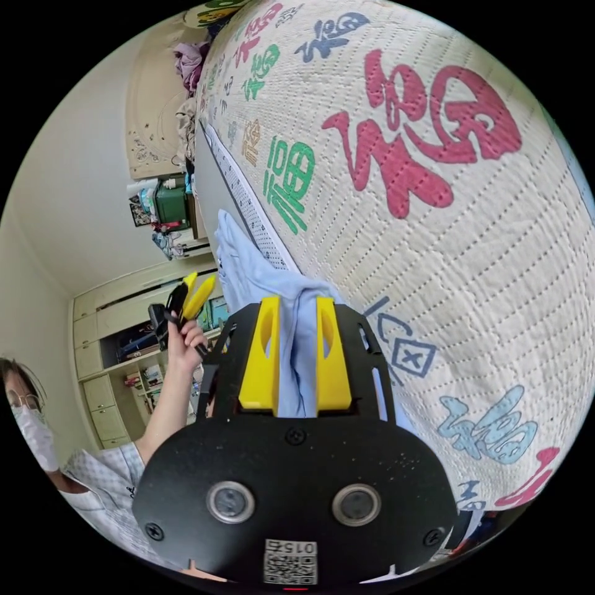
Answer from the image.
Question: Please report the distance between the lens and pixel <212, 424>.
A) 4.5 cm B) 2.9 cm
Answer: A

Question: how far away is pixel <439, 201> from the camera in this shot
A) 14.8 cm B) 54.7 cm C) 7.7 cm D) 28.5 cm
Answer: C

Question: How much distance separates the camera from pixel <383, 315>?
A) 27.0 cm B) 92.6 cm C) 50.0 cm D) 14.6 cm
Answer: D

